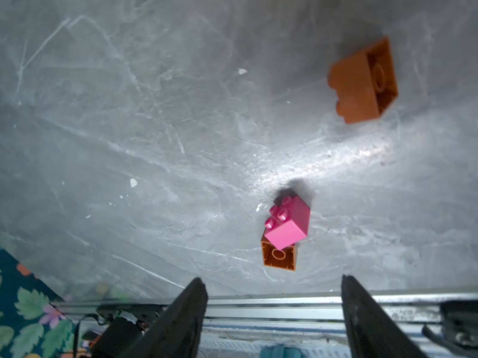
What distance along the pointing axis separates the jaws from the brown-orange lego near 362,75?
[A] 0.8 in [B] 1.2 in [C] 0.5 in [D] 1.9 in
[D]
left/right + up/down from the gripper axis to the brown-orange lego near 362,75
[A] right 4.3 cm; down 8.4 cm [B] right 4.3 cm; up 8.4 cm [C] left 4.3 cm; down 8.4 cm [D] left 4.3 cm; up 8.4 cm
[B]
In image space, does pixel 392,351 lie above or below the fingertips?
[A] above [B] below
[B]
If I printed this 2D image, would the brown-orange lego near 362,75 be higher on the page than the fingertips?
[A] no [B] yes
[B]
